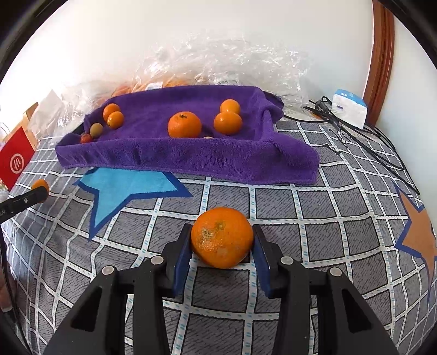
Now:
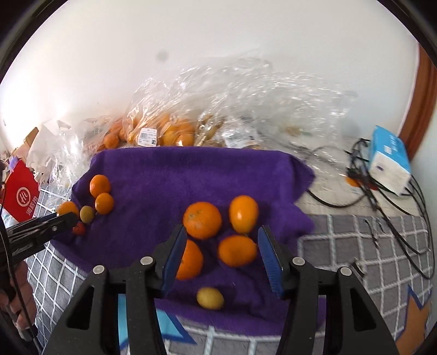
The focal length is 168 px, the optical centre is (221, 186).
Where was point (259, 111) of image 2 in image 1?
[241, 70]
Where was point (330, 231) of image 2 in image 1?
[300, 128]
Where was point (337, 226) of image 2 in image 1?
[305, 127]
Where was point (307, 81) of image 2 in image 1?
[274, 49]
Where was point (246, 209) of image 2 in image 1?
[232, 103]
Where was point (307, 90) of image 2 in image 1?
[275, 54]
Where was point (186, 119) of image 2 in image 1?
[185, 77]
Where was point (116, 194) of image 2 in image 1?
[125, 118]
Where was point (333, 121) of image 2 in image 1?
[296, 77]
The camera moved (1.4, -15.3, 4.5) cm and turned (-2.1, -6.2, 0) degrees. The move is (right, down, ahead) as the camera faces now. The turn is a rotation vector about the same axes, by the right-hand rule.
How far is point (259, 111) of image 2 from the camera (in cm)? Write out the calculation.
In image 1: (241, 70)
Lens distortion: too large to triangulate
Depth ≈ 25.3 cm
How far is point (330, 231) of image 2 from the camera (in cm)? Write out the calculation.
In image 1: (300, 128)
Lens distortion: too large to triangulate
Depth ≈ 16.9 cm
